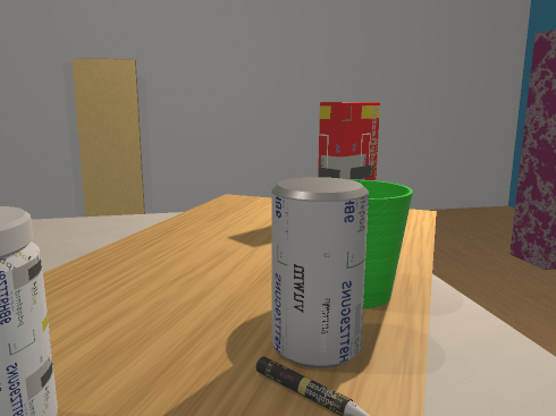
The pen at (312, 390) lies at roughly 27cm from the camera.
The can at (318, 269) sits 29cm from the camera.
Measured in 3D, the distance from the pen at (312, 390) to the can at (318, 269) is 7cm.
Measured point to point, point (169, 396) and point (50, 254) are 33cm apart.
